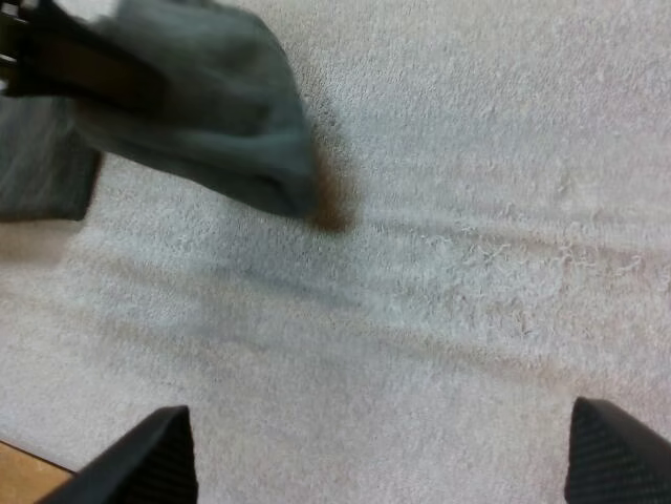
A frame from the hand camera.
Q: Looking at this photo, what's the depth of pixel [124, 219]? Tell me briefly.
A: The scene depth at pixel [124, 219] is 49.3 cm.
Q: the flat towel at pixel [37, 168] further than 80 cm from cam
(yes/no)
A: No.
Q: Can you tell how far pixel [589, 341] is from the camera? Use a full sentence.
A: The distance between the camera and pixel [589, 341] comes out to 31.1 cm.
